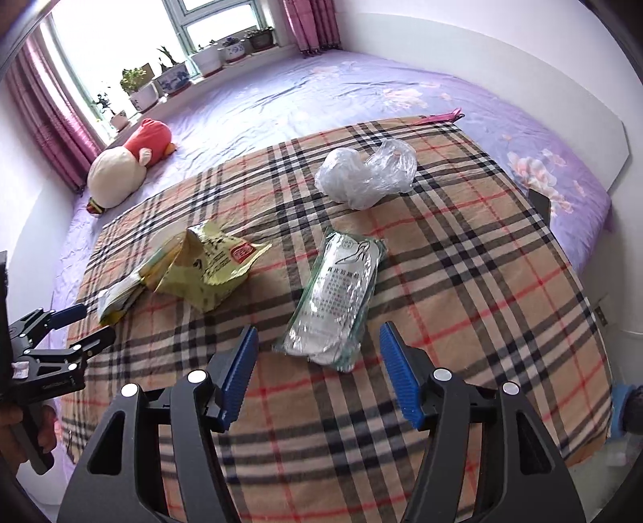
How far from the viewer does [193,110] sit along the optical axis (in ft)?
3.727

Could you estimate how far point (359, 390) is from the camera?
124 mm

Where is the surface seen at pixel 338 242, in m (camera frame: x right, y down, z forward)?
(0.012, -0.015, 0.169)

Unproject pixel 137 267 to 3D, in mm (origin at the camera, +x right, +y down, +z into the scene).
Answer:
(-200, 3, 217)

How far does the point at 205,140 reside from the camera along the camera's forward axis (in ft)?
2.912

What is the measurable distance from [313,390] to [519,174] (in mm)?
736

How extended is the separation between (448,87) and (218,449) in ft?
4.017

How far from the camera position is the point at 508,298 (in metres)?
0.128

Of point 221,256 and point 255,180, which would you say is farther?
point 255,180

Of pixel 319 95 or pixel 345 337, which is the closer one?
pixel 345 337

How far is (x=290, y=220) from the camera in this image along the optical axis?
0.662 ft

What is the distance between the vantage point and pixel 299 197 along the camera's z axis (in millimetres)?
214

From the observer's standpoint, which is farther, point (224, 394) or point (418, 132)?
point (418, 132)

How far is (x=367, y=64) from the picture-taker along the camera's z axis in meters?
1.028

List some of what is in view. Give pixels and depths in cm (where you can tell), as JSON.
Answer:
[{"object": "clear silver packet", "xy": [340, 298]}, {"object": "dark phone", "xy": [541, 201]}, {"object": "clear bag", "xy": [366, 173]}, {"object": "yellow-green wrapper", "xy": [205, 266], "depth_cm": 16.1}]

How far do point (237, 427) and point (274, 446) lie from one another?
0.026 metres

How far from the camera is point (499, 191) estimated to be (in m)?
0.175

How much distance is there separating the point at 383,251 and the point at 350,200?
47mm
